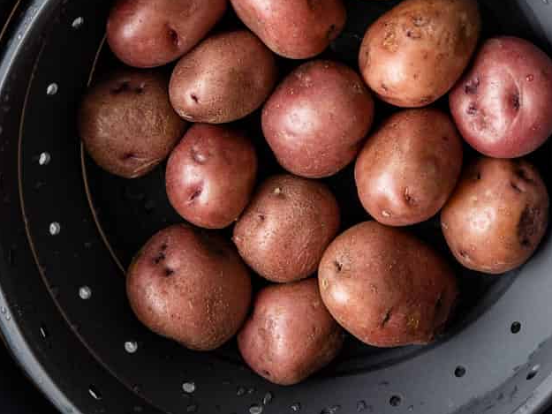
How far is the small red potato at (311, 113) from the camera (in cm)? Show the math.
Endpoints: (317, 60), (317, 180)
Physical size ≈ 4.2 cm
Size in the image = 180 - 60 = 120 px
Focal length ≈ 2170 px
Distance from the camera = focal length * physical size / size in the image = 2170 * 4.2 / 120 = 76.0 cm
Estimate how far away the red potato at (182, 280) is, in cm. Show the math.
Endpoints: (188, 226), (188, 349)
Physical size ≈ 4.3 cm
Size in the image = 349 - 226 = 123 px
Distance from the camera = focal length * physical size / size in the image = 2170 * 4.3 / 123 = 75.9 cm
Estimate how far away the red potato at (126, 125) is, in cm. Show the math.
Endpoints: (132, 71), (132, 179)
Physical size ≈ 3.8 cm
Size in the image = 179 - 71 = 108 px
Distance from the camera = focal length * physical size / size in the image = 2170 * 3.8 / 108 = 76.4 cm
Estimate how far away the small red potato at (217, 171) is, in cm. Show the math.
Endpoints: (209, 125), (209, 231)
Physical size ≈ 3.7 cm
Size in the image = 231 - 125 = 106 px
Distance from the camera = focal length * physical size / size in the image = 2170 * 3.7 / 106 = 75.7 cm
